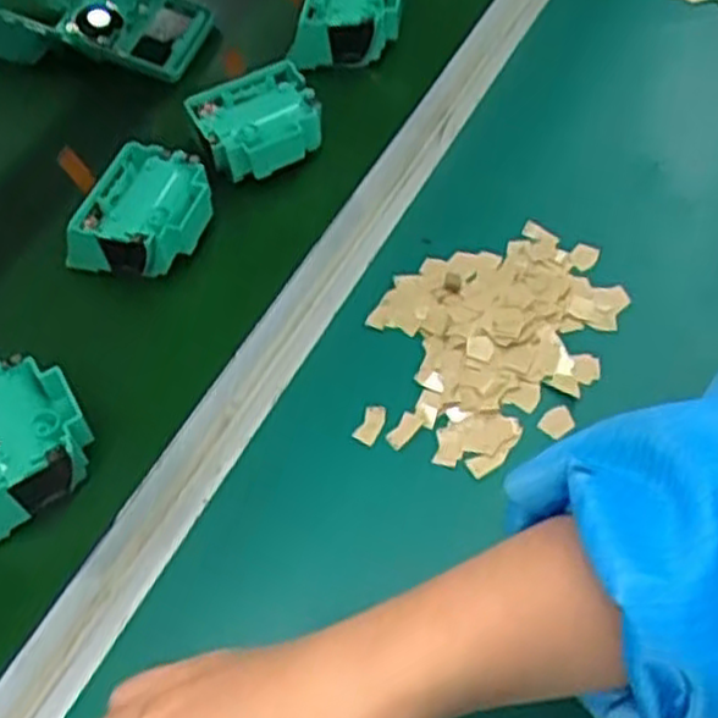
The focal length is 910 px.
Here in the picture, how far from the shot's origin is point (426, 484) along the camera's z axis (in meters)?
0.435

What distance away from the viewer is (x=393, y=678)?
11.59 inches

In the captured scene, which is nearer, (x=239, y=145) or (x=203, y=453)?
(x=203, y=453)

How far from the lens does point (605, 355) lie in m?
0.469

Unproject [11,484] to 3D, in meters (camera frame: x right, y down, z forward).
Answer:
(-0.160, 0.058, 0.416)

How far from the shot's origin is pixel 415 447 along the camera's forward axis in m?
0.445

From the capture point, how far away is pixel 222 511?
43.8cm

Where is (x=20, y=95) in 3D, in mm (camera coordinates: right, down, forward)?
(-259, -201, 689)

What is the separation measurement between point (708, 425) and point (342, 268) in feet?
0.823

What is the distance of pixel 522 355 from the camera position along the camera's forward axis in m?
0.464

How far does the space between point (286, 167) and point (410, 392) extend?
0.176 m

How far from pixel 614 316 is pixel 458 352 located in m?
0.086

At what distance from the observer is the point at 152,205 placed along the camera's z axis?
517 millimetres

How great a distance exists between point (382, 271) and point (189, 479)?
0.154 meters

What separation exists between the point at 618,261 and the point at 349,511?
1.693 ft

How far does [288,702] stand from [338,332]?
0.746 feet

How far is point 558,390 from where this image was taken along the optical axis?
17.79 inches

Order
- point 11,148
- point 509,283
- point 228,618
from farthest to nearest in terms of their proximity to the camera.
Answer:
point 11,148 → point 509,283 → point 228,618

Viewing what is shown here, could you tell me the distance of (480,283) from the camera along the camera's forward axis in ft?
1.606

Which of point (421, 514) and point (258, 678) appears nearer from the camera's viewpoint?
point (258, 678)

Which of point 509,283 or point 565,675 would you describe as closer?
point 565,675

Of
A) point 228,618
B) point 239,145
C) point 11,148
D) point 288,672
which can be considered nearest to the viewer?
point 288,672

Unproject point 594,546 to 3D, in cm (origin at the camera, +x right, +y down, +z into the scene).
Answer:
(7.6, 6.0, 29.3)
